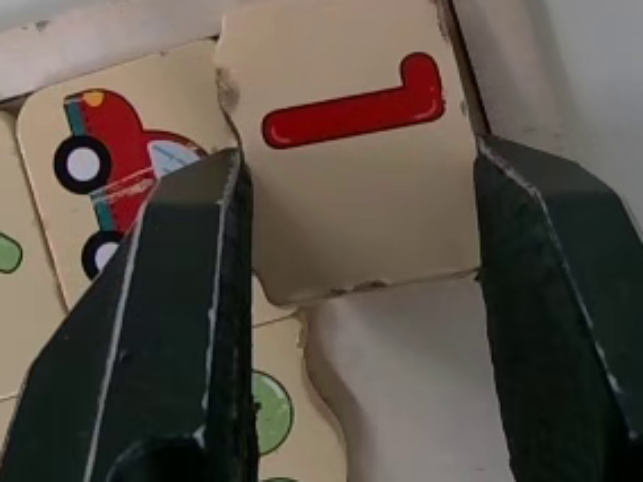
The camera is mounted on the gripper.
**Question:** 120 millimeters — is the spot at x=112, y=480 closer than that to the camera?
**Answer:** Yes.

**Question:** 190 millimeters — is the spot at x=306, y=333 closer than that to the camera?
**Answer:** Yes.

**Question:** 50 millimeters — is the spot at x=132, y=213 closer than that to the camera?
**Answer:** No.

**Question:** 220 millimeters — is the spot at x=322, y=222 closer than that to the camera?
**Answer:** Yes.

